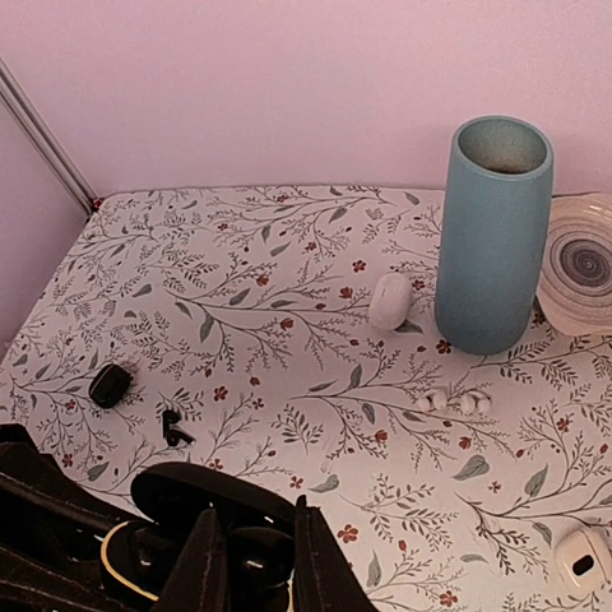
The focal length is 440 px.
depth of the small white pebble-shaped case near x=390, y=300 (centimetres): 42.6
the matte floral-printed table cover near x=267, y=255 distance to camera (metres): 0.549
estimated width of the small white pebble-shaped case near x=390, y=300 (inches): 1.6
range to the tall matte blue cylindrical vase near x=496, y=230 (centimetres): 25.6
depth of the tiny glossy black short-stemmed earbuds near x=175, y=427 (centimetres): 44.7
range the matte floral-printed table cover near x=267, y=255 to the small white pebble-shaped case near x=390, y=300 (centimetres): 18.2
